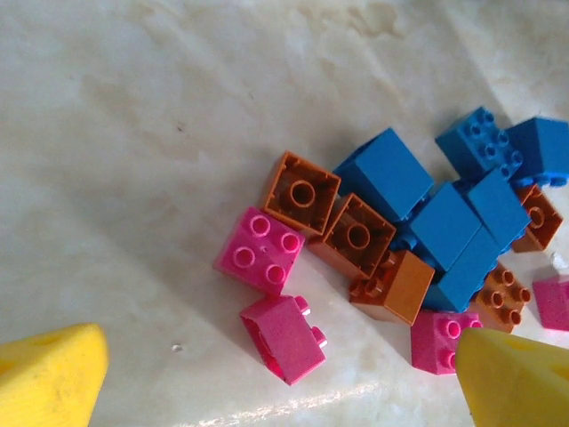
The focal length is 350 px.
### The blue brick located at x=475, y=146 is fixed in place; which horizontal direction should the magenta brick located at x=261, y=248 be shifted to reach it?
right

### vertically in the picture, does the magenta brick located at x=261, y=248 go down or up to reach the blue brick located at x=475, y=146?
up

### in this photo, which way does the magenta brick located at x=261, y=248 have to slide to end up at the orange lego located at x=392, y=297: right or left?
right

### Which way in the image, up or down, should the robot move the blue brick located at x=475, y=146 to put it at the orange lego located at x=392, y=297?
down

